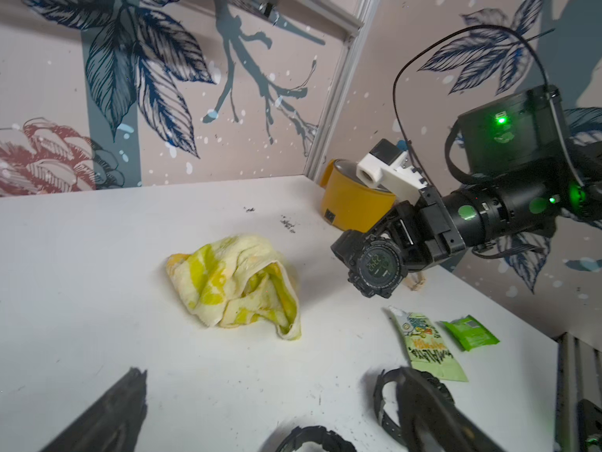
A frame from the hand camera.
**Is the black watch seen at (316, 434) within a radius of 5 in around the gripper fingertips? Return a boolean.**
False

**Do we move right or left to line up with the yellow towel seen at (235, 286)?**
Left, judging by the image.

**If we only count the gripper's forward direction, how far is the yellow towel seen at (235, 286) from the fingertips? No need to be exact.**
Around 22 cm forward.

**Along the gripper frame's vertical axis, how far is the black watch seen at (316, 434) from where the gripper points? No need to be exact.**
The gripper should go 18 cm down.

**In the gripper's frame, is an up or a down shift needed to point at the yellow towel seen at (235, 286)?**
It's down in the gripper's frame.

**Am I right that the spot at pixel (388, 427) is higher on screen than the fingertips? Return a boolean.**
False.

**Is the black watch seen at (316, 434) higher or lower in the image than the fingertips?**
The black watch seen at (316, 434) is lower in the image.

